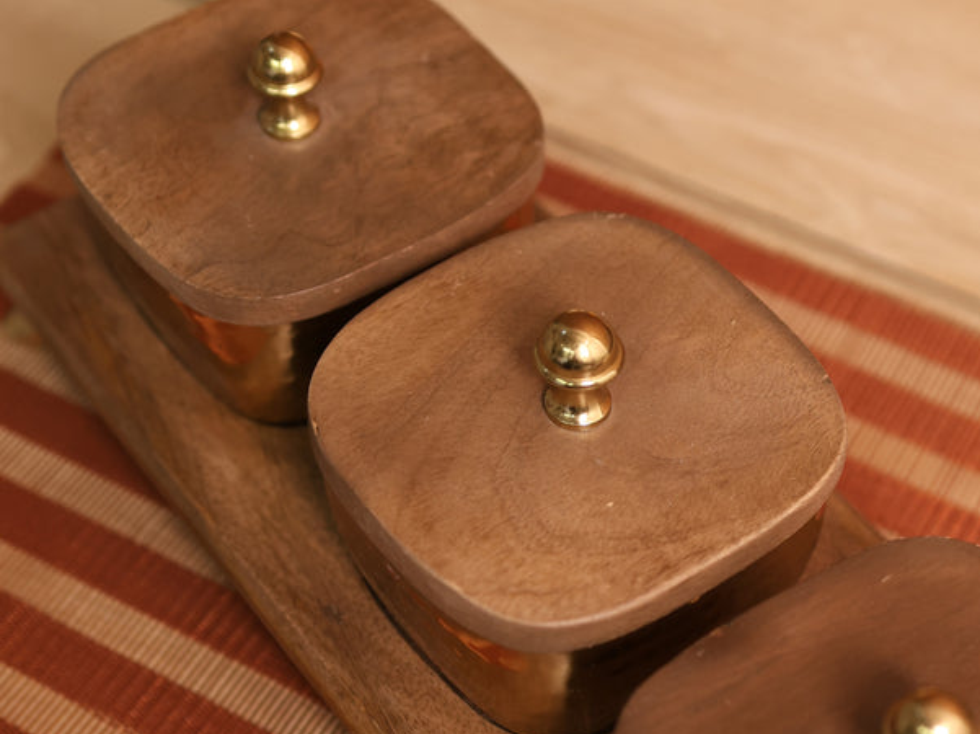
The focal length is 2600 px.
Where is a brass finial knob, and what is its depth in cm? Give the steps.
Location: (578, 367)
Edge pixels: (576, 428), (579, 312)
Size in pixels = √((579 - 576)² + (428 - 312)²) = 116 px
Real size ≈ 2.4 cm
Distance = focal length × real size / size in pixels = 2600 × 2.4 / 116 = 53.8 cm
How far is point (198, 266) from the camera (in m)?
0.586
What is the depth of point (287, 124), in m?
0.604
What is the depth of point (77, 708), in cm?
65.7
